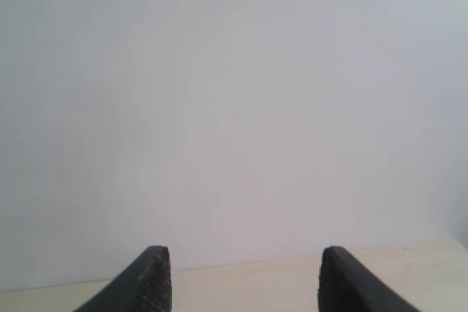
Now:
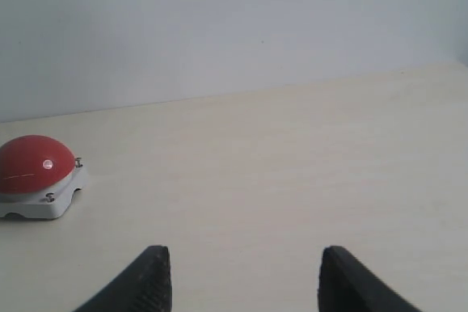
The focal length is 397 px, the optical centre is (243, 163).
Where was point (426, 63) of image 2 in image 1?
[431, 238]
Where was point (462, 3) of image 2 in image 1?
[457, 193]
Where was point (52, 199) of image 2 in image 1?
out of view
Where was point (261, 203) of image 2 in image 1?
out of view
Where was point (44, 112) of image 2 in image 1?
[96, 274]
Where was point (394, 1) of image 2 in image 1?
[397, 191]
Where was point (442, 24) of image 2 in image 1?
[441, 209]
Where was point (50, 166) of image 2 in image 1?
out of view
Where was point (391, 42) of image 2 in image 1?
[398, 221]
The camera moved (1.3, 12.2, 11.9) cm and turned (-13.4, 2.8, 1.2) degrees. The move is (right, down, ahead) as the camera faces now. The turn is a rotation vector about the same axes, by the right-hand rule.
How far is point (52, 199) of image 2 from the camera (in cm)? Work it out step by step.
Same point in image 1: out of view, so can't triangulate
Depth ≈ 43.5 cm
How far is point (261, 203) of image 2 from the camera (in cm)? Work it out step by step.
Same point in image 1: out of view, so can't triangulate
Depth ≈ 42.4 cm
